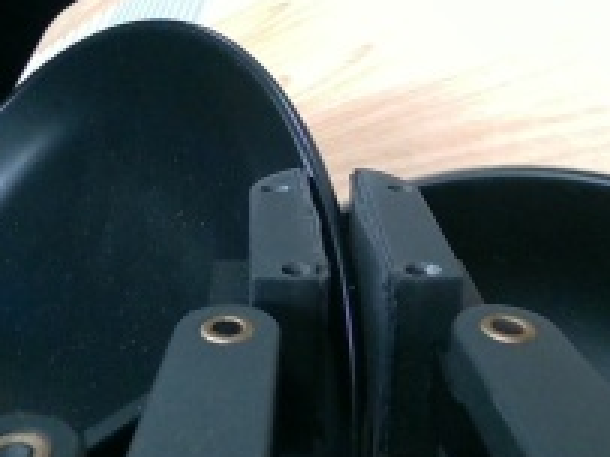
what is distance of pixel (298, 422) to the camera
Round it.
~8 cm.
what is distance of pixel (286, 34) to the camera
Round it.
~34 cm.
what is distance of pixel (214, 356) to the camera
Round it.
~7 cm.
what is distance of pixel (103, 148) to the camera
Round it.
~19 cm.
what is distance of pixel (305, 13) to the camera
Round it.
~34 cm.
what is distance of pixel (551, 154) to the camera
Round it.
~20 cm.
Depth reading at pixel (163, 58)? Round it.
~16 cm.
